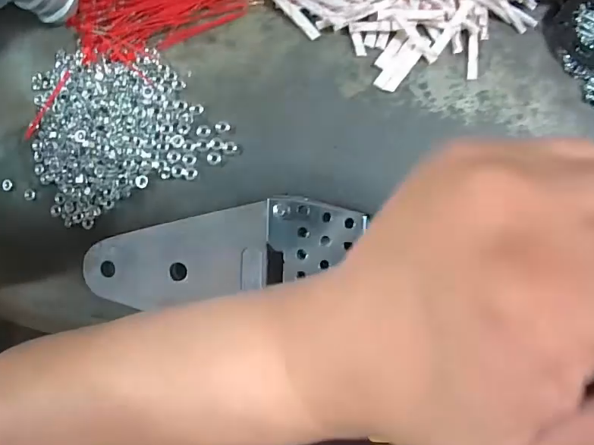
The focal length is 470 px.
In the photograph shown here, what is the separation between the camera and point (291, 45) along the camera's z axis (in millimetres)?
241

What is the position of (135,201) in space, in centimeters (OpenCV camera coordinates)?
(-8.7, -1.2, 24.1)

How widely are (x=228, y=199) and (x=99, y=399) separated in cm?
12.4

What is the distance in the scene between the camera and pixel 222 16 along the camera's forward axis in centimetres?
24.1

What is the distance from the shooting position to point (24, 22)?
239 mm

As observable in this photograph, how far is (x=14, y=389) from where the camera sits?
0.173 meters

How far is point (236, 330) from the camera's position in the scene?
0.460 feet

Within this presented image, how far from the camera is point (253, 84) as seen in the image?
0.789ft

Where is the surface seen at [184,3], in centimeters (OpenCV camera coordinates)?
(-6.1, -11.9, 22.7)

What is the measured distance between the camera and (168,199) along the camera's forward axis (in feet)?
0.791

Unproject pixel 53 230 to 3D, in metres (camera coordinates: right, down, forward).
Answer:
(-0.140, 0.003, 0.243)

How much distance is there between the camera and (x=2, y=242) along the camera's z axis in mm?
244

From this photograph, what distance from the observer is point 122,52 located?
0.769ft
